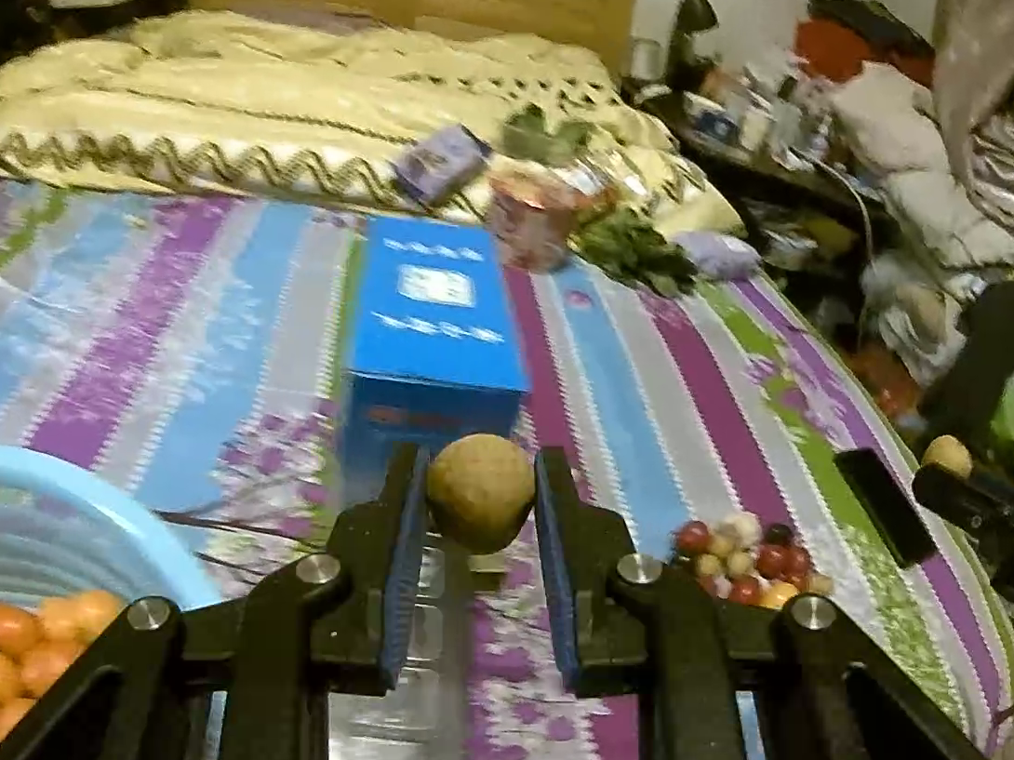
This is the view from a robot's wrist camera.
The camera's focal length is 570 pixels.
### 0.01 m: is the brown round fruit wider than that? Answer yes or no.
yes

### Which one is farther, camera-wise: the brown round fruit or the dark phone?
the dark phone

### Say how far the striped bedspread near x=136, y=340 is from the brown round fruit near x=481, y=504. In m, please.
0.505 m

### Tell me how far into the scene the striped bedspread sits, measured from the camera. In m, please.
0.480 m

